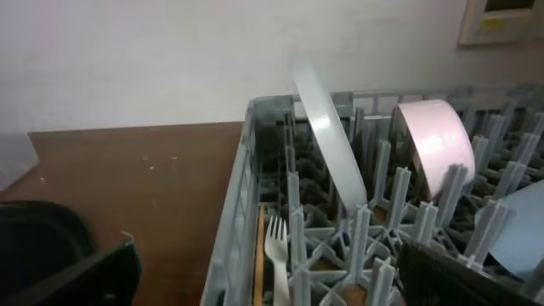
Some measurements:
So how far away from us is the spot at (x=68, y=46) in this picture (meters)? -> 0.547 m
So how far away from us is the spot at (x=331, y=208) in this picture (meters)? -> 0.335 m
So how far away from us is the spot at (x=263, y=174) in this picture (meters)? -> 0.411 m
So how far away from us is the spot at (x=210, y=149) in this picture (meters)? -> 0.527 m
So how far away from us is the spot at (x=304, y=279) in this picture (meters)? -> 0.177 m
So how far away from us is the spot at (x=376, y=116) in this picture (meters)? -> 0.433 m
